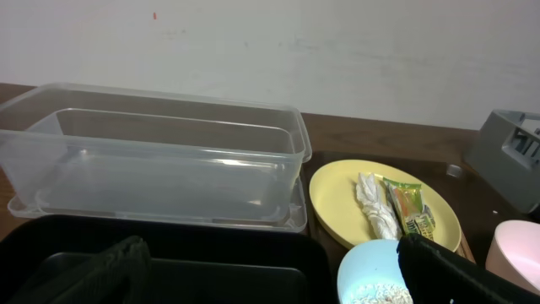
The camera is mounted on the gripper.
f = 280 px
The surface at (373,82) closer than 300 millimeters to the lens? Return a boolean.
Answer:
False
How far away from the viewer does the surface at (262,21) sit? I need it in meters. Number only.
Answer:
0.517
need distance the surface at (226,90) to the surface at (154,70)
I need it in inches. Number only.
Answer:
5.9
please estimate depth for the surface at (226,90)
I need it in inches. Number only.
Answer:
22.9
